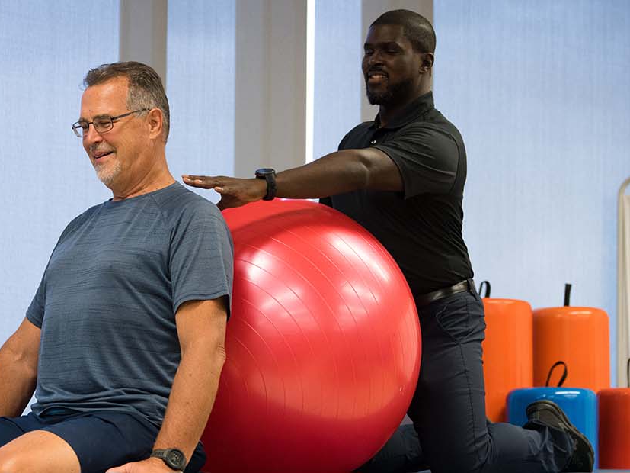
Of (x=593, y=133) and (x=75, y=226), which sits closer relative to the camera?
(x=75, y=226)

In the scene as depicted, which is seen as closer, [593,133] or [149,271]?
[149,271]

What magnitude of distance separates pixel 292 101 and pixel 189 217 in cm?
223

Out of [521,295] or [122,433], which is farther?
[521,295]

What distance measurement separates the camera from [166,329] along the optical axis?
207 centimetres

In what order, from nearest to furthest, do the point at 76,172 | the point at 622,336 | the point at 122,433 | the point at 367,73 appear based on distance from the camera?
the point at 122,433, the point at 367,73, the point at 76,172, the point at 622,336

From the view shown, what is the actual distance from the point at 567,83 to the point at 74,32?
219 cm

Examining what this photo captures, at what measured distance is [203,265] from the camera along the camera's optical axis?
2023mm

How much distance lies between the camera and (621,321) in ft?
15.4

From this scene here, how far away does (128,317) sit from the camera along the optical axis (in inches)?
80.8

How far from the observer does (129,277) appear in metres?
2.07

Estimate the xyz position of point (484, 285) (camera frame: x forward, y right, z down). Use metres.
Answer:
(4.66, 0.69, 0.20)

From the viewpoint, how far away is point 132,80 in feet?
7.13

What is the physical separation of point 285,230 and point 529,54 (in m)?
2.87

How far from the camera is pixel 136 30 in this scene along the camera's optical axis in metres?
4.00

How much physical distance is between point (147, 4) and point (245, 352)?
7.22ft

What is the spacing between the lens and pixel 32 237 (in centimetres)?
381

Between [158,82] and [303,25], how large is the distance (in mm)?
2152

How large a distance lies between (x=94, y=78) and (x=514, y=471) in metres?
1.38

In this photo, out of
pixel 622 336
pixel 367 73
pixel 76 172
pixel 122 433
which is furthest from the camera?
pixel 622 336

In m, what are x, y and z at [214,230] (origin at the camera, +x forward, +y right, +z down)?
(2.07, -0.18, -0.01)

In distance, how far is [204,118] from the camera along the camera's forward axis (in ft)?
13.5

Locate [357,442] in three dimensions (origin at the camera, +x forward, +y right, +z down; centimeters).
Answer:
(229, 9, 41)
